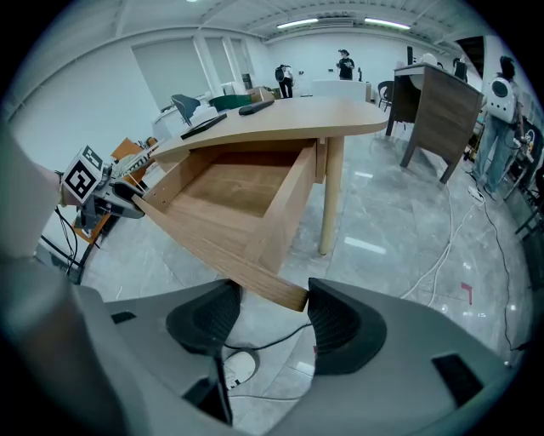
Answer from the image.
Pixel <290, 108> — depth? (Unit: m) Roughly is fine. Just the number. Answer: 0.25
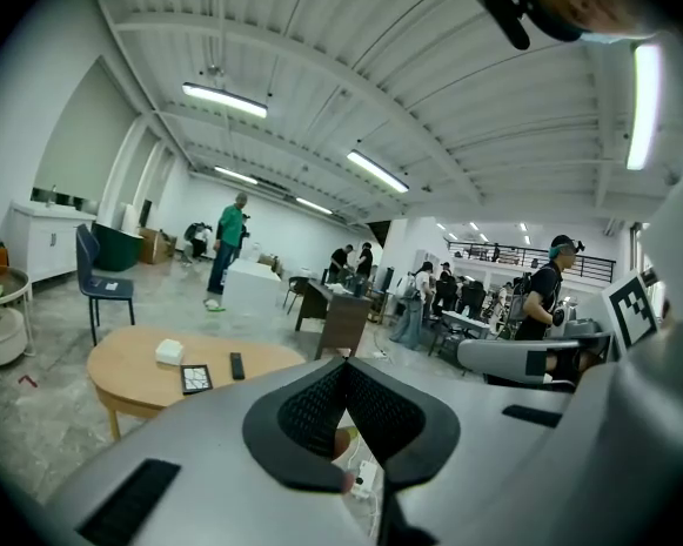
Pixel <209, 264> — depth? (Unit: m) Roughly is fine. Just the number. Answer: 4.40
